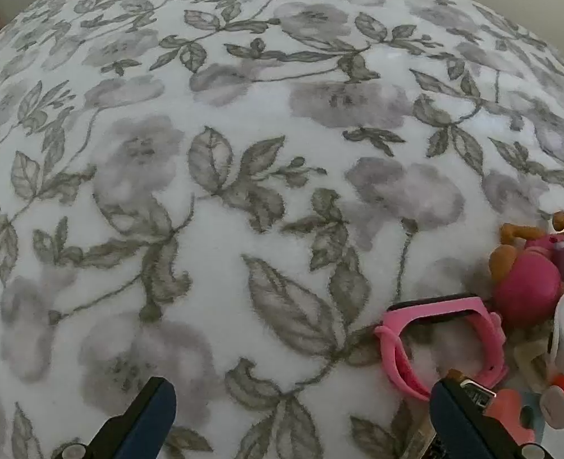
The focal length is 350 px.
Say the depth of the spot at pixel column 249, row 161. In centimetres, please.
18.7
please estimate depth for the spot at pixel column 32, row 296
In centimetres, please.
15.7
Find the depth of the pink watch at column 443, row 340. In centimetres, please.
14.4
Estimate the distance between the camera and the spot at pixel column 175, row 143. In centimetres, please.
19.5
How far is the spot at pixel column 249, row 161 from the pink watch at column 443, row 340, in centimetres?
13.6
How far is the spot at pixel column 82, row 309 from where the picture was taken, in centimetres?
15.3
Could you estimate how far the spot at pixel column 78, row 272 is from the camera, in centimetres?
16.2
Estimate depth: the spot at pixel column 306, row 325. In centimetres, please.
14.9
